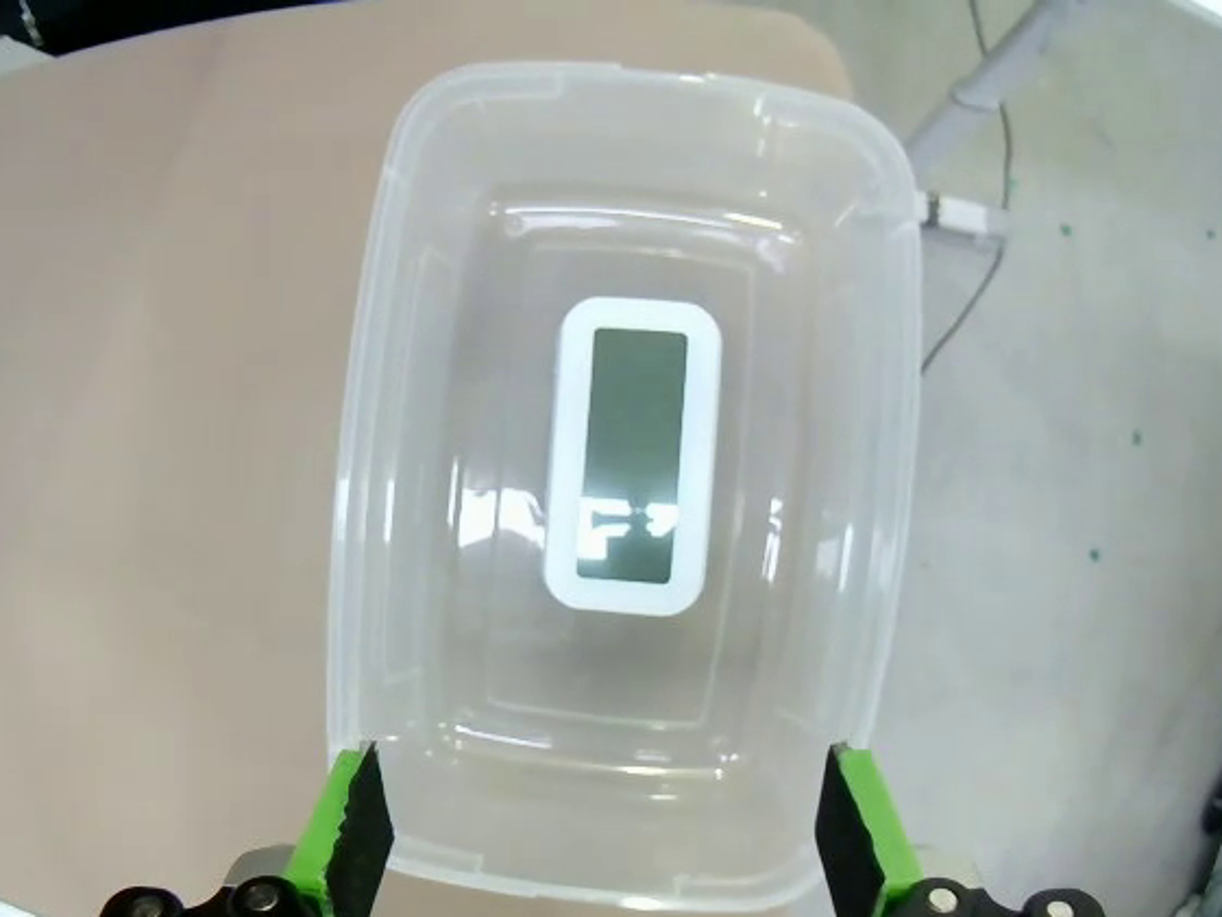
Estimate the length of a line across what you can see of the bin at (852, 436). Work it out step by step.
Actual size ≈ 21.6 cm
Edge pixels: (337, 455), (907, 518)
Size in pixels = √((907 − 337)² + (518 − 455)²) = 573 px
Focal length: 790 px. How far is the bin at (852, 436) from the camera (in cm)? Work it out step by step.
Distance = focal length × actual size ÷ size in pixels = 790 × 21.6 ÷ 573 = 29.8 cm
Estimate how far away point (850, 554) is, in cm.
32.0
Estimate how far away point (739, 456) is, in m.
0.380
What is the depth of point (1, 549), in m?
0.414
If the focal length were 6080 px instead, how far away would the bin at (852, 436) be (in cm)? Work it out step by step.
Distance = focal length × actual size ÷ size in pixels = 6080 × 21.6 ÷ 573 = 229.2 cm
